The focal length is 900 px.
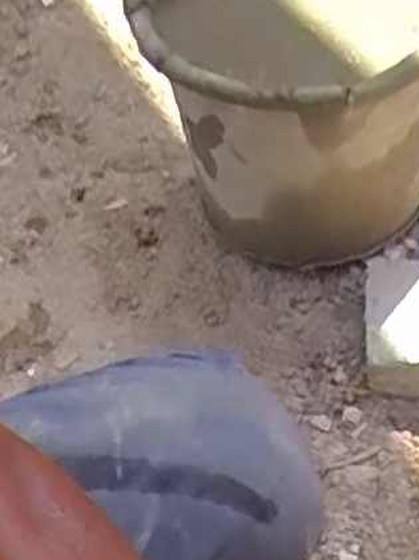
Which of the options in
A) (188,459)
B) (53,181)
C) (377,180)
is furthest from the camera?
(53,181)

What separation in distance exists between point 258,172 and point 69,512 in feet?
1.458

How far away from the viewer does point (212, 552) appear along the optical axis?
35.9 cm

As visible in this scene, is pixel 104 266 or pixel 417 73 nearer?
pixel 417 73

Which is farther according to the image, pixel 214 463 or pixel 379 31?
pixel 379 31

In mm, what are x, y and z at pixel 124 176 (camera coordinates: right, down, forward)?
(-86, -104, 933)

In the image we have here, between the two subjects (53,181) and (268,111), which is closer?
(268,111)

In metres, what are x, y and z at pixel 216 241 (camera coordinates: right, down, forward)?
(0.006, -0.035, 0.838)

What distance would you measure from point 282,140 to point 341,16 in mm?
302

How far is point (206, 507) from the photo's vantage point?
0.360 m

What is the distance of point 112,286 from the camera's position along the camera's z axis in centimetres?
83.4

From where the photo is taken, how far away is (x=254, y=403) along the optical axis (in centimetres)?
39.4

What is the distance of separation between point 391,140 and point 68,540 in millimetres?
480

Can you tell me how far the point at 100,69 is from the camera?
42.89 inches

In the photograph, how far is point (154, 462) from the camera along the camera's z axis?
1.195 ft

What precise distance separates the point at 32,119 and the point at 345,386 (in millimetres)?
500

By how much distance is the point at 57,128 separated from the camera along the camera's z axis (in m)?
1.004

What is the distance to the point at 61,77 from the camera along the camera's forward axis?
1081 millimetres

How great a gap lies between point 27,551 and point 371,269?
0.550 meters

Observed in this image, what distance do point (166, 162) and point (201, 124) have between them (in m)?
0.238

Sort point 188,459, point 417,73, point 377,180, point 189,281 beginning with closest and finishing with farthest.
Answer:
point 188,459 → point 417,73 → point 377,180 → point 189,281

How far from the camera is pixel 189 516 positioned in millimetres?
356

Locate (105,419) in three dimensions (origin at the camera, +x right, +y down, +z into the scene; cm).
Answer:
(-4.4, 5.9, 38.0)
